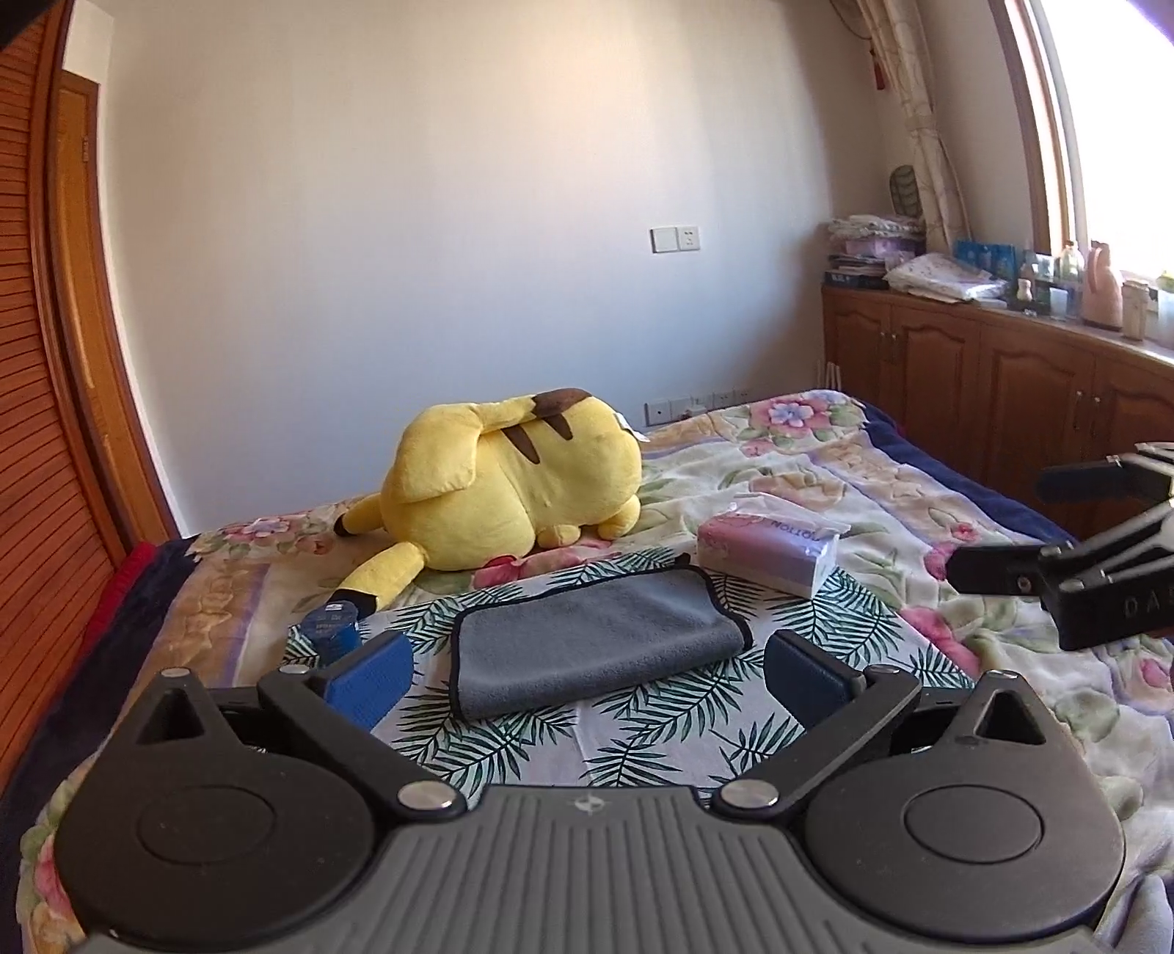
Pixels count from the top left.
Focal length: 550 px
In a horizontally flipped copy of this photo, which side would the yellow plush toy at (483, 481) be on compared with the pink tissue pack at (768, 541), right or left?
Answer:
Right.
Which way would you flick the pink tissue pack at (768, 541), right or left from the camera's view, to widen its gap to the yellow plush toy at (483, 481)?
Answer:
Right.
